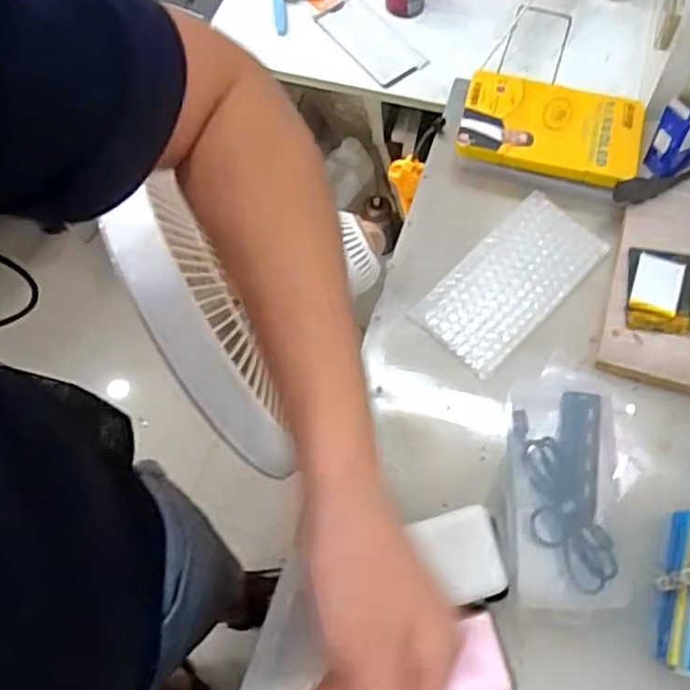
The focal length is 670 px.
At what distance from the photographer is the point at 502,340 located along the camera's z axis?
2.037 feet

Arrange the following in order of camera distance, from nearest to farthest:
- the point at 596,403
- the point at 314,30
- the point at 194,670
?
the point at 596,403
the point at 314,30
the point at 194,670

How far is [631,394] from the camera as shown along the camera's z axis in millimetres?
605

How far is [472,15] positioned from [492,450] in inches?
23.65

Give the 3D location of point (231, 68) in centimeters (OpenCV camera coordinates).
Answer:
(-5.7, -14.7, 36.2)

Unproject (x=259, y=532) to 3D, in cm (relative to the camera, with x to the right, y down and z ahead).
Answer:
(-15.2, 35.8, 137.4)

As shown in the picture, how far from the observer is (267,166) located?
1.179 ft

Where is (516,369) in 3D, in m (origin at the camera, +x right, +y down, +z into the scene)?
(0.162, 0.022, 0.608)

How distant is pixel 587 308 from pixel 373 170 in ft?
2.977

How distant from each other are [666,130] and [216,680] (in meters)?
1.181

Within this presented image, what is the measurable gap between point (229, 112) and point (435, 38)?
0.599 metres

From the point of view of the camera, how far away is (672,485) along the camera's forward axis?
60.6cm

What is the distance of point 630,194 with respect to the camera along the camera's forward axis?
639mm

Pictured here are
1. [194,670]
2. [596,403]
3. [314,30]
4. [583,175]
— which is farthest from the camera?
[194,670]

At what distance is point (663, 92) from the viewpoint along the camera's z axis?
67.6 cm

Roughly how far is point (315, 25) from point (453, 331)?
492 mm

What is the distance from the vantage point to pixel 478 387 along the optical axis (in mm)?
619

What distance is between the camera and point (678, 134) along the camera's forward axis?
596 mm

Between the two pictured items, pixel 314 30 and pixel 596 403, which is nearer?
pixel 596 403

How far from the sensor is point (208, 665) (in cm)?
130.5

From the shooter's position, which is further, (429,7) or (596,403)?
(429,7)

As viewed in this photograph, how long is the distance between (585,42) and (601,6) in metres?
0.067
